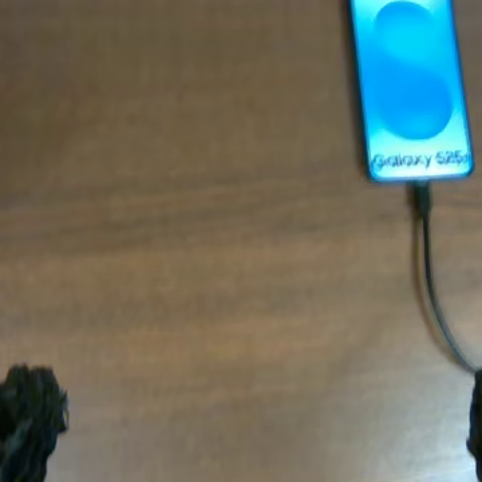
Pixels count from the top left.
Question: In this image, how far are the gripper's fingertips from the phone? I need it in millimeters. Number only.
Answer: 279

